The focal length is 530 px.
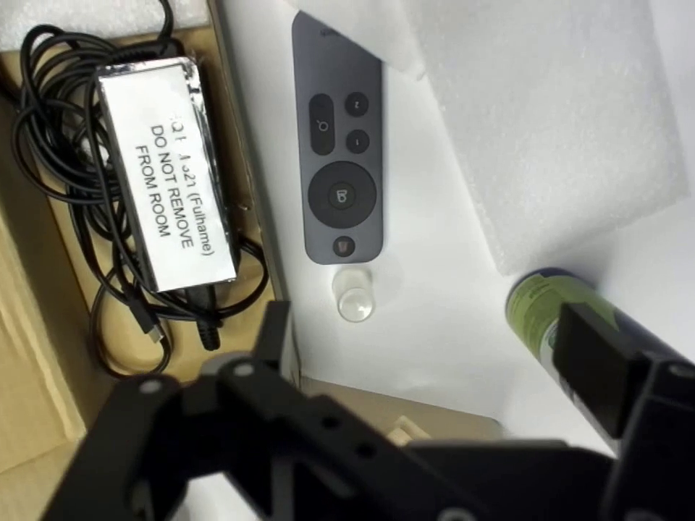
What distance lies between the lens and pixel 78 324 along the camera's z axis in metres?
0.30

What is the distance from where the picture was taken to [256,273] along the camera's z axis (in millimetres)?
314

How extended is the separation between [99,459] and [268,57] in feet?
0.78

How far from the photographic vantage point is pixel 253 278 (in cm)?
31.4

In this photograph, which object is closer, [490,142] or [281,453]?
[281,453]

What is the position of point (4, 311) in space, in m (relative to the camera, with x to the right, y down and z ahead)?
(-0.175, 0.026, 0.263)

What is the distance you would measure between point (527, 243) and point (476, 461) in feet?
0.81

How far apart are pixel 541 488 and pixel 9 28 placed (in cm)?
29.9

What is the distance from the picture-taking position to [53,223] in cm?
29.3

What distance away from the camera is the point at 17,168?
10.57 inches

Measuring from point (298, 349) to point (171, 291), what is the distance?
0.09 metres

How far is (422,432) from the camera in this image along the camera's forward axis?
33.2 centimetres

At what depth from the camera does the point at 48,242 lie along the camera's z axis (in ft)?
0.94

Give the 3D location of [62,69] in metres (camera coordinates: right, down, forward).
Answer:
(-0.143, -0.096, 0.260)

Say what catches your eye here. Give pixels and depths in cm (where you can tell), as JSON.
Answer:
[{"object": "white foam sheet", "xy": [549, 124], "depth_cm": 29.5}, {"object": "small clear cylinder", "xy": [355, 301]}]

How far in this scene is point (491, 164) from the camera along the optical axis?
0.30m

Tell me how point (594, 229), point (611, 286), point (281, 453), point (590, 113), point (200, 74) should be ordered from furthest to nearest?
point (611, 286)
point (594, 229)
point (590, 113)
point (200, 74)
point (281, 453)

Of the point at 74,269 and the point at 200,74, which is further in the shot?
the point at 74,269
